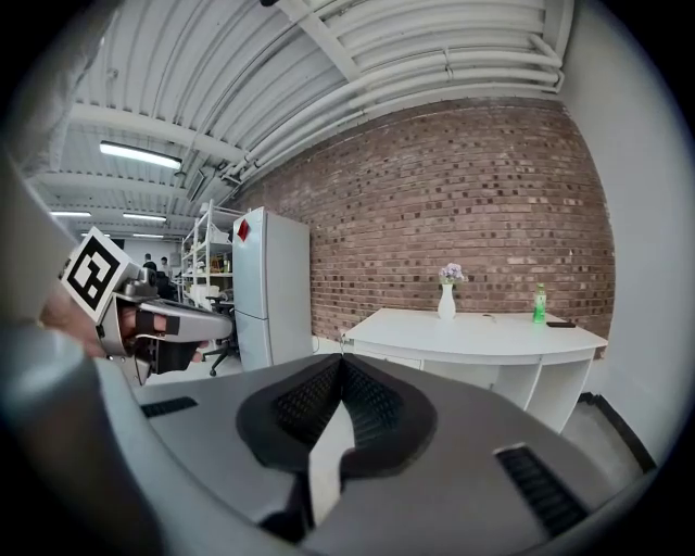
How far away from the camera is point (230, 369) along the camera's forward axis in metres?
1.383

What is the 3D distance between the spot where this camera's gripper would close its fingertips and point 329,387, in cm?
2.5

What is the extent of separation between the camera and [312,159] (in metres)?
1.649

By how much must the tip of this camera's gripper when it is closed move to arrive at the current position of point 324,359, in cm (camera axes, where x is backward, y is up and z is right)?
(0.7, -0.4, -0.7)

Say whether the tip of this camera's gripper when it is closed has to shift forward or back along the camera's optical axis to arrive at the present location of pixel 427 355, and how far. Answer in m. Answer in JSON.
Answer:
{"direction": "forward", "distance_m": 0.487}

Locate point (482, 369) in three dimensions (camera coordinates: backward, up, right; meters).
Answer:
(-0.781, -0.625, 0.886)

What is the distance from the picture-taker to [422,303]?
1122 mm

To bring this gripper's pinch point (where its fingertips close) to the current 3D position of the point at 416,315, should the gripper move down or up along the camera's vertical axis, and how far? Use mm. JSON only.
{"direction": "down", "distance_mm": 223}

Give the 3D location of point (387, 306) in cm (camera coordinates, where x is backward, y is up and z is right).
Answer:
(-126.1, -26.9, 33.2)

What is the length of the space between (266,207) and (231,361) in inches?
79.12

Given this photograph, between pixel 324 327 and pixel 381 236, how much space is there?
1.021 meters

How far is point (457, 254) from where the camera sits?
0.996 meters

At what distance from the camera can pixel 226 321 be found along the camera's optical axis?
0.524ft

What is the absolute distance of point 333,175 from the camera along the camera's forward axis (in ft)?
4.922

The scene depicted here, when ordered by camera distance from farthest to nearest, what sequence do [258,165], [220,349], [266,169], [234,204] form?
[234,204] > [266,169] > [258,165] > [220,349]

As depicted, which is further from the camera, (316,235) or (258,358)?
(316,235)

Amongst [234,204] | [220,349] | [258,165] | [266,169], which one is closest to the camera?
[220,349]

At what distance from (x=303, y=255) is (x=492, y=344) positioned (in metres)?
1.480

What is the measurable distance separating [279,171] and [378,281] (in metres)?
1.983

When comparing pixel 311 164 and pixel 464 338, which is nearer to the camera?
pixel 464 338

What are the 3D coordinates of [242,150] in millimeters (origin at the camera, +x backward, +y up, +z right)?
(-1844, 1801, -1504)

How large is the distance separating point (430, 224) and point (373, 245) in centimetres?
47.3

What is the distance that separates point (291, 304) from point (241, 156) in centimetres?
227.8

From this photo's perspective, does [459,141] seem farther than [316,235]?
No

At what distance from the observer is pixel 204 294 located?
1.868 meters

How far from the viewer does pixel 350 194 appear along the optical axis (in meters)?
1.413

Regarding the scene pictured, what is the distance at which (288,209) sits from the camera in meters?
1.838
